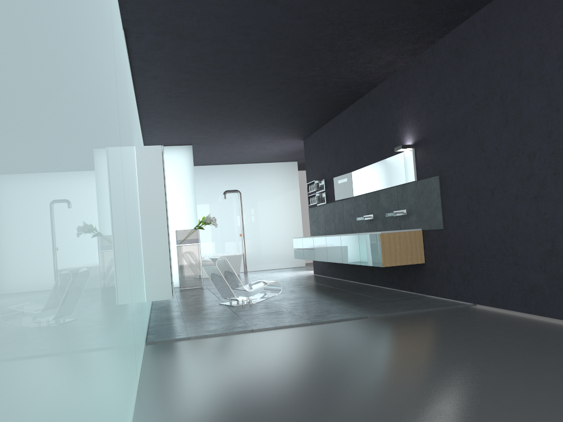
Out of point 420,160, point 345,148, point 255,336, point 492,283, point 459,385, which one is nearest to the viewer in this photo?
point 459,385

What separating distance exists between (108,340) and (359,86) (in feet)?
26.9

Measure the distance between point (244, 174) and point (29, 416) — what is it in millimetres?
17374

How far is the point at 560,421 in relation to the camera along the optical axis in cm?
288

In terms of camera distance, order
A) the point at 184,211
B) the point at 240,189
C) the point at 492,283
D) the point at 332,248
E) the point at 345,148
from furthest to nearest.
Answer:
the point at 240,189
the point at 184,211
the point at 345,148
the point at 332,248
the point at 492,283

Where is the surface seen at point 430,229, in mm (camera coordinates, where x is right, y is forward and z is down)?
(2321, 8115, 289)

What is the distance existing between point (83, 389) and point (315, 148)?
12.4 meters

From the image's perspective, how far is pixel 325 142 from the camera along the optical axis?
12.9 m

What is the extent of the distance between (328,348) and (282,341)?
0.73 meters

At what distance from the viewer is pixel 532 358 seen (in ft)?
13.8

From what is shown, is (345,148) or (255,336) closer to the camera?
(255,336)

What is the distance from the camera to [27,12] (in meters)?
1.24

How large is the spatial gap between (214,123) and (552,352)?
8878mm

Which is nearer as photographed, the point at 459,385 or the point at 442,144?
the point at 459,385

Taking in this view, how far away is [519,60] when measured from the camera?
5983 mm

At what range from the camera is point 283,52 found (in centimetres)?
761

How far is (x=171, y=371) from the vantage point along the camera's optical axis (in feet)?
15.5

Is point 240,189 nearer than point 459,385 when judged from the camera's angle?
No

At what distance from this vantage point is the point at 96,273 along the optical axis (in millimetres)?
2139

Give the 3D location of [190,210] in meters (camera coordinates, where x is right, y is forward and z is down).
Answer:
(-2.45, 13.95, -0.02)

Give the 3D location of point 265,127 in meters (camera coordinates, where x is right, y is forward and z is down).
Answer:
(-0.39, 12.59, -2.01)

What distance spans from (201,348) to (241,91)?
528cm

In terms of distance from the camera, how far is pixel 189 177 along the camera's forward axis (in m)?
14.0
